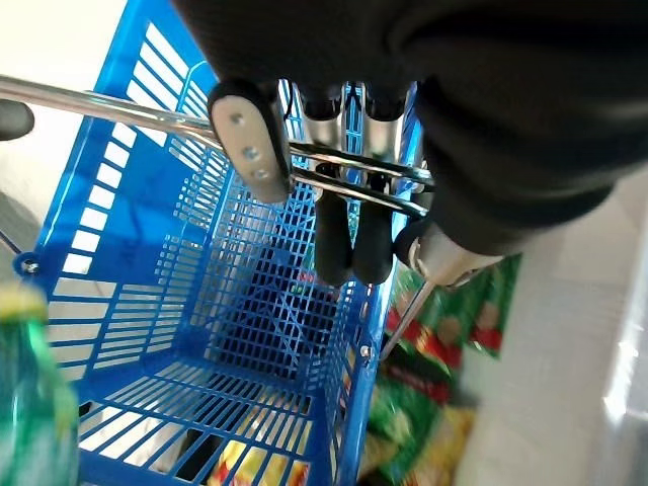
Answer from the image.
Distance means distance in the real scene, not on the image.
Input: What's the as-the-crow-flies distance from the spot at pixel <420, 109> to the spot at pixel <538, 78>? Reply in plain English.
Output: The vector from the spot at pixel <420, 109> to the spot at pixel <538, 78> has a length of 0.022 metres.
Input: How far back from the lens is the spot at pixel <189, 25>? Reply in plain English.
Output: The spot at pixel <189, 25> lies at roughly 0.064 metres from the camera.
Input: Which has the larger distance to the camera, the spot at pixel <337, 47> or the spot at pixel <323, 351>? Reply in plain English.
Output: Comparing how far the spot at pixel <337, 47> and the spot at pixel <323, 351> are from the camera, the farther is the spot at pixel <323, 351>.
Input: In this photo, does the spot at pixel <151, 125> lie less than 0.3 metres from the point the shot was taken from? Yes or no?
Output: Yes
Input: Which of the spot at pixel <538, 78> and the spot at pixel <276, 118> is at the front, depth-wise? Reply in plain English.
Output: Looking at the spot at pixel <538, 78> and the spot at pixel <276, 118>, the camera sits closer to the spot at pixel <538, 78>.
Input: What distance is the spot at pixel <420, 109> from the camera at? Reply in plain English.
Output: In camera coordinates, the spot at pixel <420, 109> has a depth of 0.065 metres.
